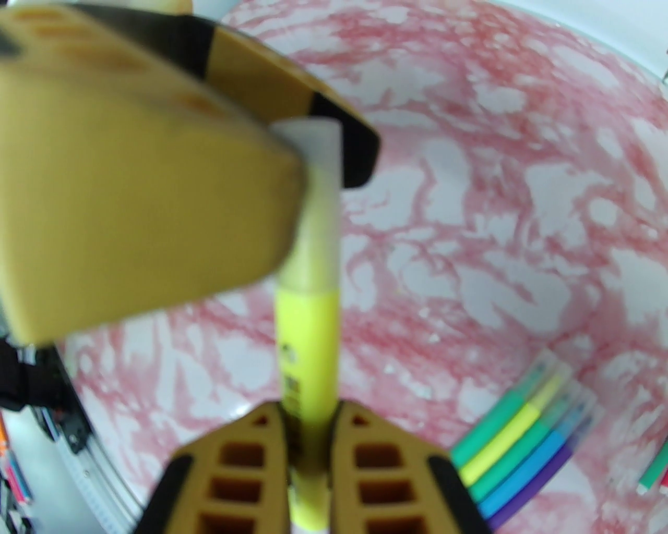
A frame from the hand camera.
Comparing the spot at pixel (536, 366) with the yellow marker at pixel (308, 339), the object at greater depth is the spot at pixel (536, 366).
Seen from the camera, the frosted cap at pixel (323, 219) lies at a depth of 6.9 cm.
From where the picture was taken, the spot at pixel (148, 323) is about 32.1 cm away.
